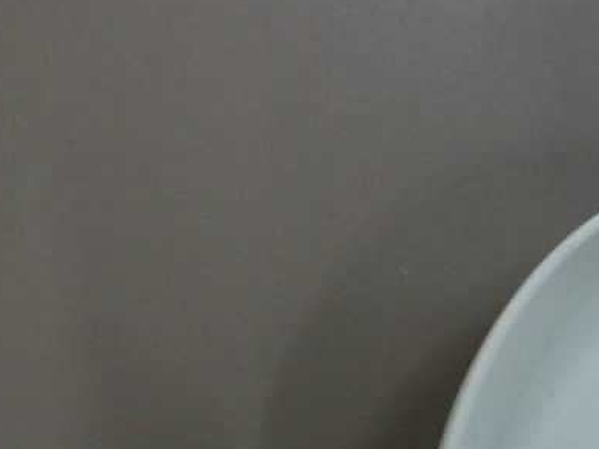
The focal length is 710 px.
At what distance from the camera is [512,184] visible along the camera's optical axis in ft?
0.627

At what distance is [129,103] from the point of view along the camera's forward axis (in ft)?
0.565

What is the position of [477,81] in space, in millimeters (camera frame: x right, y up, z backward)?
(49, 39, -193)

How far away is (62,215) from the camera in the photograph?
16.6 cm

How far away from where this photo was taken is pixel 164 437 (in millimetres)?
163

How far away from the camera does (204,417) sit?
16.6 cm

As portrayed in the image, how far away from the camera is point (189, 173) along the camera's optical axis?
173 mm

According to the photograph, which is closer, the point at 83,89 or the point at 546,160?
the point at 83,89

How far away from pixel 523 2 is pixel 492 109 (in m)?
0.035

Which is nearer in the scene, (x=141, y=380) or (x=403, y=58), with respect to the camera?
(x=141, y=380)

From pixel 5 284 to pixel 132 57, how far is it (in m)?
0.059

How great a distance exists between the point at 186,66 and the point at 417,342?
89 millimetres

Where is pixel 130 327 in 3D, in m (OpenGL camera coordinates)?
(-0.038, -0.023, -0.165)

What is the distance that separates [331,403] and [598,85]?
0.120 meters

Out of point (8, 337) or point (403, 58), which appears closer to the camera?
point (8, 337)

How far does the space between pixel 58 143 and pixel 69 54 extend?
0.84 inches

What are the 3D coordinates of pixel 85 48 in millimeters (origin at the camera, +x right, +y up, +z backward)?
(-50, 41, -172)

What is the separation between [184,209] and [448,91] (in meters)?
0.077

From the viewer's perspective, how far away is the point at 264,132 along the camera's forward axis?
178 mm

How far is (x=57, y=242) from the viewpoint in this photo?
165mm

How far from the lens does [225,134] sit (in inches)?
6.94
